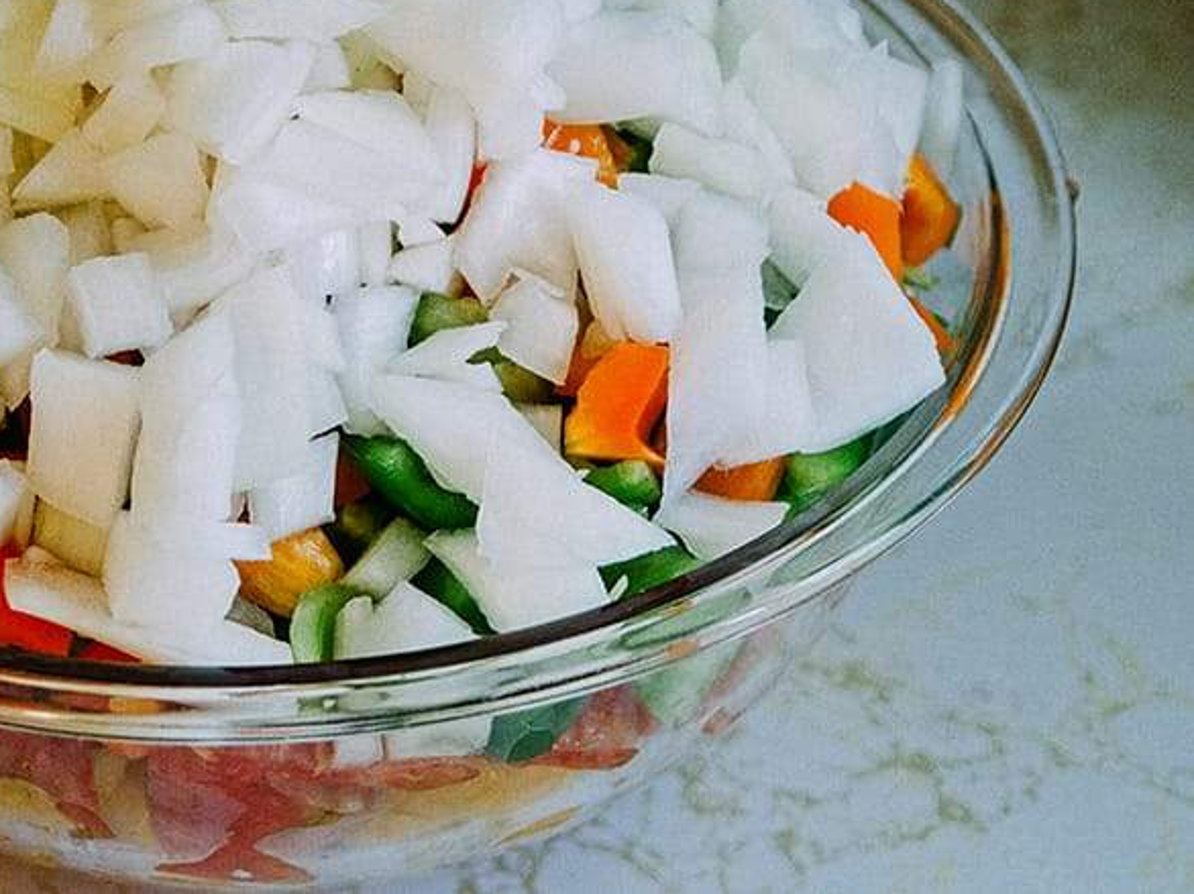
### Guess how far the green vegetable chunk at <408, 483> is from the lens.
16.8 inches.

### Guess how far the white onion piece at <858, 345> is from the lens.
17.3 inches.

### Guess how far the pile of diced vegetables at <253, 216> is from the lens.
16.8 inches.

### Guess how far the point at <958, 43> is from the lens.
20.5 inches.

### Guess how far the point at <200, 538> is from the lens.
16.2 inches.

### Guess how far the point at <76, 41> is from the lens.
17.2 inches.

